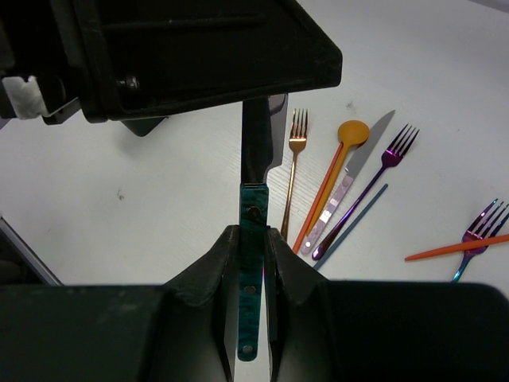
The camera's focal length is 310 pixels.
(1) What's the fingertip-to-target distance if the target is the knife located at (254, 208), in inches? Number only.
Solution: 0.9
